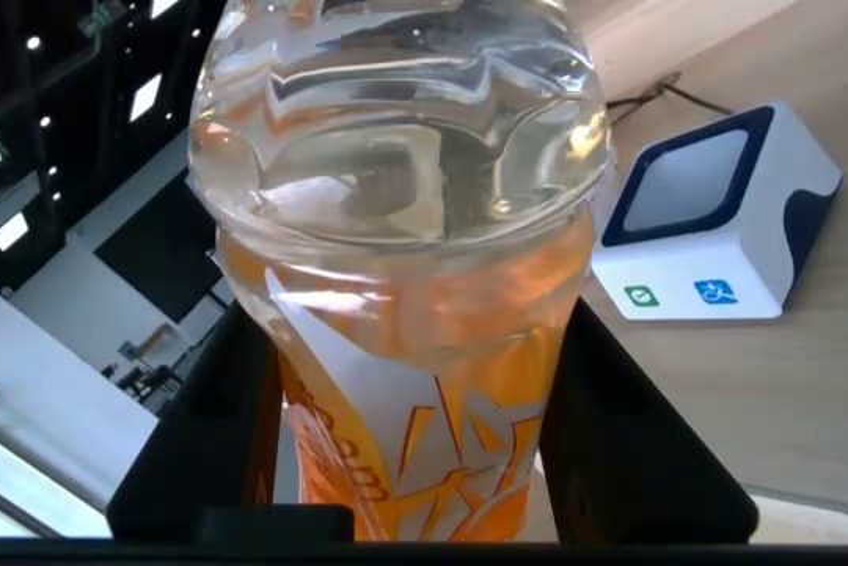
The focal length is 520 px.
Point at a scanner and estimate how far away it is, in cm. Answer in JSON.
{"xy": [712, 213], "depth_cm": 28.0}
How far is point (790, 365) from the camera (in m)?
0.252
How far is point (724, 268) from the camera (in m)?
0.271
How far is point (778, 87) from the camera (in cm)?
42.2
